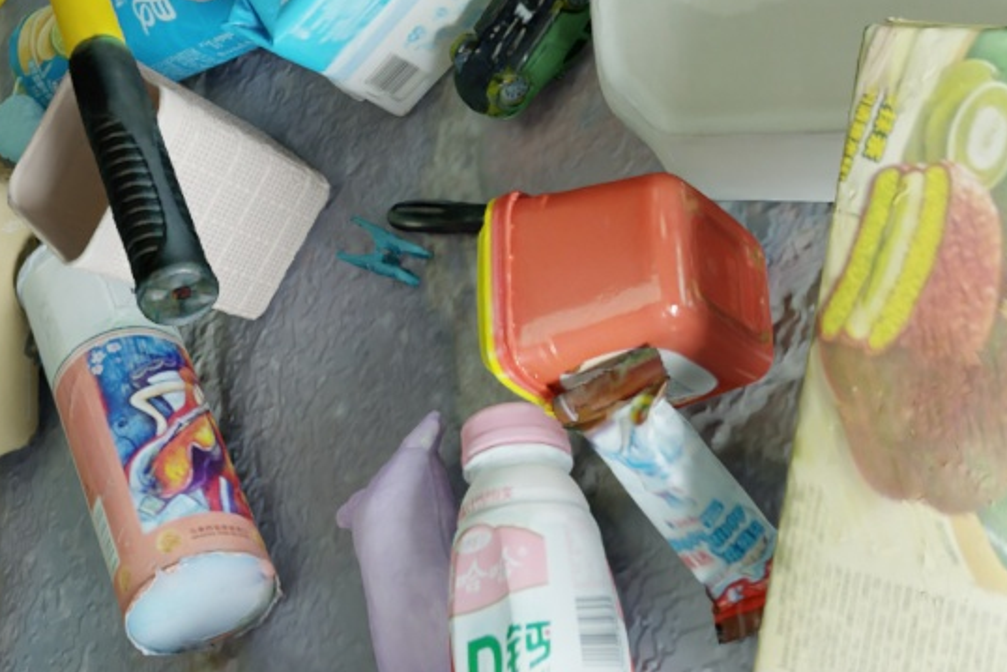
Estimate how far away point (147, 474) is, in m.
0.76
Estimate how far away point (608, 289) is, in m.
0.56
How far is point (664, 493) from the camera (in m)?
0.56
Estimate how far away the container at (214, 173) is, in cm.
80.3
